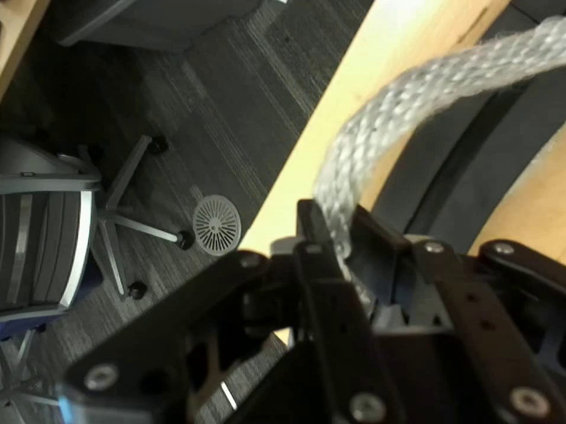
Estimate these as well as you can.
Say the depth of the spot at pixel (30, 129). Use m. About 2.169 m from the camera.
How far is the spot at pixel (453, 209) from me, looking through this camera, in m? 0.270 m from the camera.
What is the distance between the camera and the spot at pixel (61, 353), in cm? It's roughly 225.8 cm from the lens.
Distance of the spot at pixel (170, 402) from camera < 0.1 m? yes
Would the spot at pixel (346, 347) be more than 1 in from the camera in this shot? yes
